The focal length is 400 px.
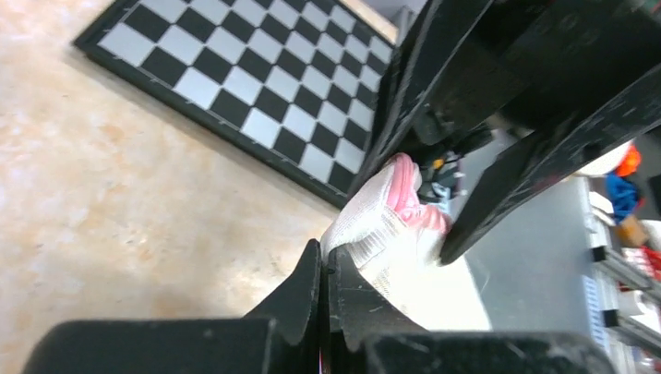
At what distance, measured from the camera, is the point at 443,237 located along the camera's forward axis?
0.629 ft

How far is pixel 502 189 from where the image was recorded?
0.589 feet

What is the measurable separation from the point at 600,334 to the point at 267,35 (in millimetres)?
713

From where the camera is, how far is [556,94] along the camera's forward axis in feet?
0.59

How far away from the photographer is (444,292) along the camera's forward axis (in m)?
0.20

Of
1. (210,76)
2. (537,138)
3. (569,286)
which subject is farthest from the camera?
(569,286)

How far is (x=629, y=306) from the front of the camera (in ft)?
2.40

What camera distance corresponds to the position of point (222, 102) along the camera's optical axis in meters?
0.40

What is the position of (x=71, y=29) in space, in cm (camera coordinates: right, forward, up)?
(-23.9, 36.7, 14.5)

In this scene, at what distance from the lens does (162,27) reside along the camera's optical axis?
0.40m

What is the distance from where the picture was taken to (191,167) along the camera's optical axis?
0.38 metres

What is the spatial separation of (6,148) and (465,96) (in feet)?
1.08

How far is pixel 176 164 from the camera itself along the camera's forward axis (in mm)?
372

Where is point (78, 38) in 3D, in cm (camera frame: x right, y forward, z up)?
(-21.9, 34.5, 12.9)

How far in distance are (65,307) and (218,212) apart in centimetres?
14.2

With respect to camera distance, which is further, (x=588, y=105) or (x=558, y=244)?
(x=558, y=244)

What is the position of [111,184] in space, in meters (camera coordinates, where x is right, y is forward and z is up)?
(-0.185, 0.333, 0.002)

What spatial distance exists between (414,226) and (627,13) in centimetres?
10.7

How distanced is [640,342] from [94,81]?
3.029 feet

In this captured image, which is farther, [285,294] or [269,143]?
[269,143]

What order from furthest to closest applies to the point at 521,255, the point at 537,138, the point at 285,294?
the point at 521,255 > the point at 537,138 > the point at 285,294

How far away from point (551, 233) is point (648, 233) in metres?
3.12

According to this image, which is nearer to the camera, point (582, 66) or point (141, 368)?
point (141, 368)
